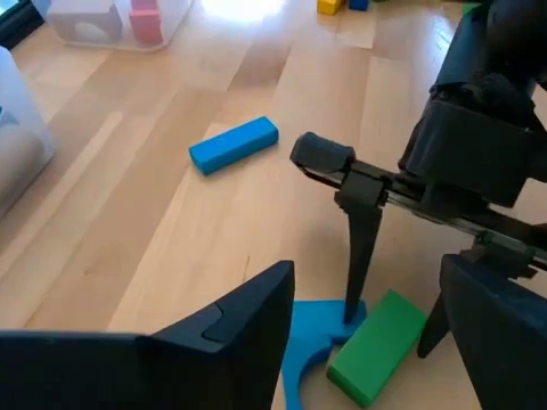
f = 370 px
estimated width of the blue block seen at 239,142: 27mm.
the green block seen at 368,359 camera depth: 207mm.
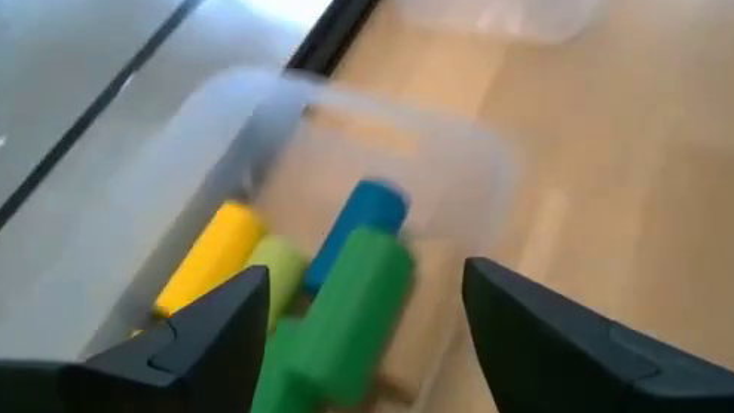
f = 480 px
estimated width of the green block seen at 348,326: 32mm.
the green block seen at 348,326 camera depth: 172mm.
